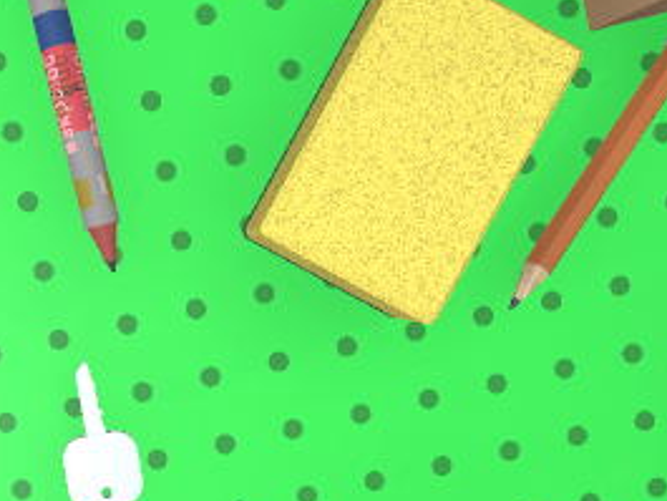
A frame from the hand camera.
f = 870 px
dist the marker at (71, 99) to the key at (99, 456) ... 123 mm
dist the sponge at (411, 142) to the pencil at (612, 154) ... 82 mm
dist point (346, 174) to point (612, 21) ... 110 mm
